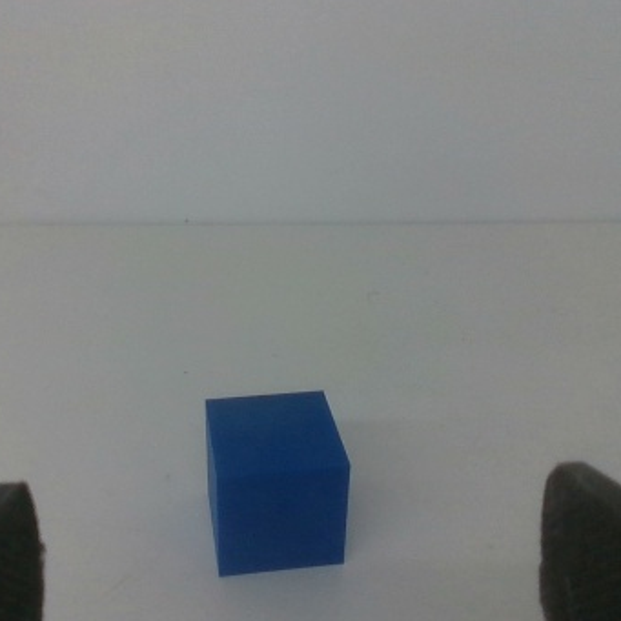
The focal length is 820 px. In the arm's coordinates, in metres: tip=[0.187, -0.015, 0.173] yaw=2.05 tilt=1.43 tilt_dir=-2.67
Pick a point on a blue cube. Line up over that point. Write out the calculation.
Blue cube: at (275, 481)
Where the gripper would land: below the picture
Offset right in the picture ≈ 0.001 m
Offset up in the picture ≈ 0.152 m
Picture right, in the arm's axes = (cos(yaw), sin(yaw)) = (cos(2.05), sin(2.05)) = (-0.461, 0.887)
Picture up, in the arm's axes = (-sin(yaw), cos(yaw)) = (-0.887, -0.461)
Move = offset right · picture right + offset up · picture up = 0.001 · (-0.461, 0.887) + 0.152 · (-0.887, -0.461) = (-0.135, -0.069) m
Goal = tip + move = (0.187, -0.015) + (-0.135, -0.069) = (0.052, -0.084) m
Length of the move = √((-0.135)² + (-0.069)²) = 0.152 m
Lined up before the move (within 0.02 m)? 0.152 ≥ 0.02, so no
